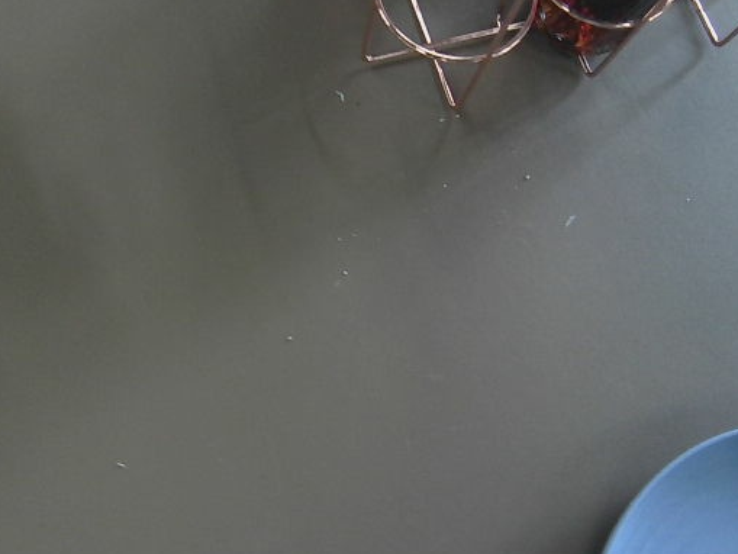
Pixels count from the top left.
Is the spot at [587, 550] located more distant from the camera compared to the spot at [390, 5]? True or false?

False.

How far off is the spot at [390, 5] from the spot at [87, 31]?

17.7 centimetres.

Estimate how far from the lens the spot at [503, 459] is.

35.5 centimetres.

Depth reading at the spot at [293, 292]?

35.9 centimetres.

